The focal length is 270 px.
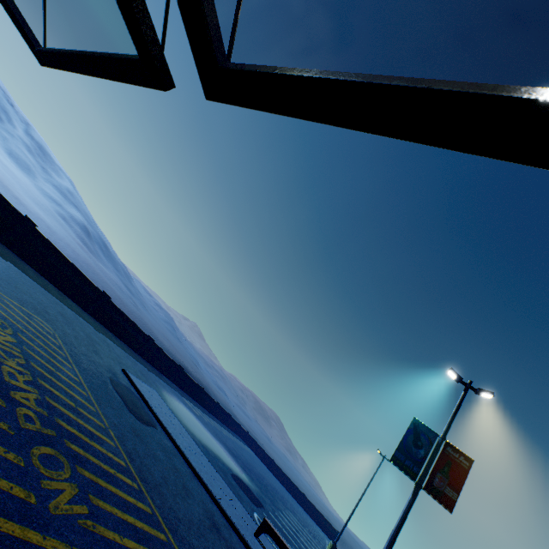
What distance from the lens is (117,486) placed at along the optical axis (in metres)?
5.26

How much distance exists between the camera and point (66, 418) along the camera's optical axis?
5.62m

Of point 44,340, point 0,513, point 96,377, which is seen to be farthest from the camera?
point 96,377

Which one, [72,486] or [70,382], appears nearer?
[72,486]

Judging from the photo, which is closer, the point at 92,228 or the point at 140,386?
the point at 140,386

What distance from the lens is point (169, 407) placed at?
50.9 feet

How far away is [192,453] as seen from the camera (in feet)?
37.3

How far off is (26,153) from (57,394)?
60.7m

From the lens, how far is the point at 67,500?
12.9 feet

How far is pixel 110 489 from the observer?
499 cm

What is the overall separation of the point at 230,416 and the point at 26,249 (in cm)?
3506

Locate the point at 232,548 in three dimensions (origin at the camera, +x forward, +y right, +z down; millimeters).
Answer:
(7574, -1148, 7562)

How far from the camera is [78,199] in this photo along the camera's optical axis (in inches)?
2335

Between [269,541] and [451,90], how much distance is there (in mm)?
14798

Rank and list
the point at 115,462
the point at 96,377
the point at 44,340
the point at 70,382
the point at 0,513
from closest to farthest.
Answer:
1. the point at 0,513
2. the point at 115,462
3. the point at 70,382
4. the point at 44,340
5. the point at 96,377

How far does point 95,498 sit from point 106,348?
1088 centimetres

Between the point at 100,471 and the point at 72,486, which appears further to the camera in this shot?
the point at 100,471

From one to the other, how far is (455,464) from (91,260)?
138 ft

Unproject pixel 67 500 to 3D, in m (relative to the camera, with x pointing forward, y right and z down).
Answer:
(3.94, -2.97, 3.24)

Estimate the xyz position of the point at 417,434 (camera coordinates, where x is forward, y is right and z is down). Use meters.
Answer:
(11.05, 5.75, 6.44)

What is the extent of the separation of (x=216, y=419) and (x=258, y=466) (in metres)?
7.75

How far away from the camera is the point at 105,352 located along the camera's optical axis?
510 inches

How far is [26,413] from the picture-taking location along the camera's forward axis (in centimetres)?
468
